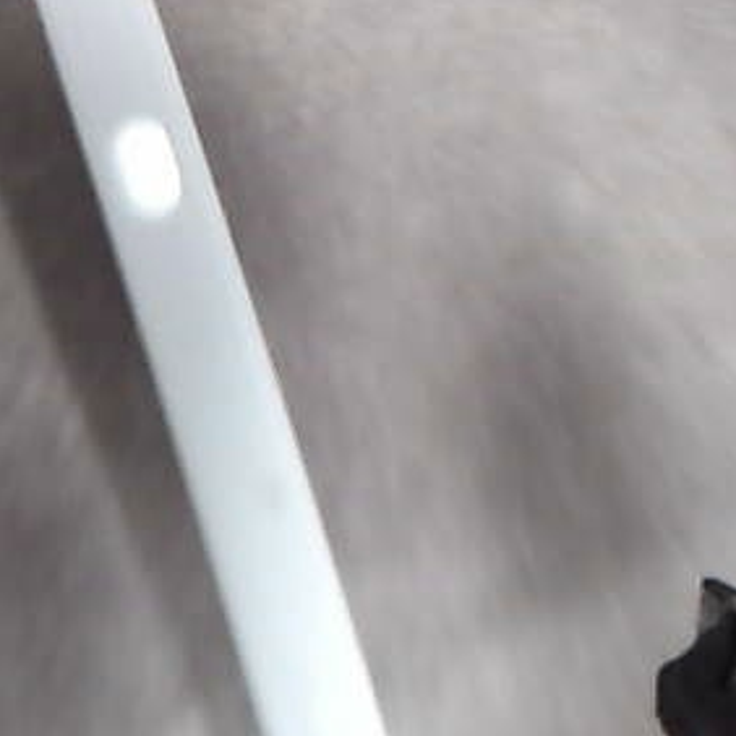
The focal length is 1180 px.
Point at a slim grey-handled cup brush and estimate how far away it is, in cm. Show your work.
Position in the image: (207, 369)
Endpoints: (151, 366), (263, 331)
Apparent size = √((263 − 151)² + (366 − 331)²) = 117 px
Real size ≈ 2.0 cm
Distance from the camera = focal length × real size ÷ apparent size = 1180 × 2.0 ÷ 117 = 20.2 cm
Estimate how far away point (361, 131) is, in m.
0.22
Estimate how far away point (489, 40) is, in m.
0.23
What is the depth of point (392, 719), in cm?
19.7
